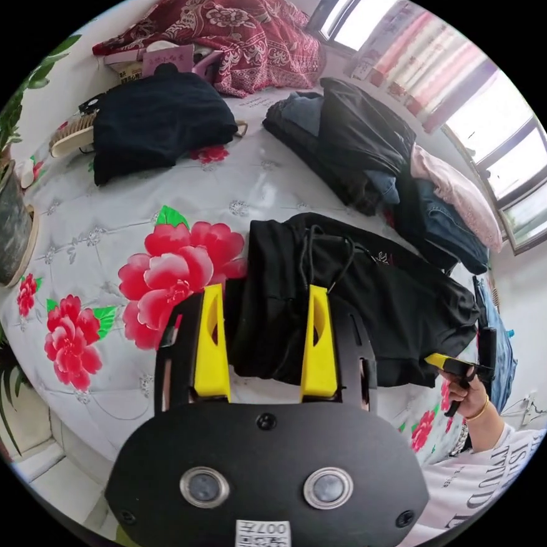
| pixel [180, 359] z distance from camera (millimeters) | 66 |
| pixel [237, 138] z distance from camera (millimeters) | 304 |
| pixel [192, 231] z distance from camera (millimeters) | 212 |
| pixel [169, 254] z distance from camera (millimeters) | 194 |
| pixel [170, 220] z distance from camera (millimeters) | 207 |
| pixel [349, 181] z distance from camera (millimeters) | 285 |
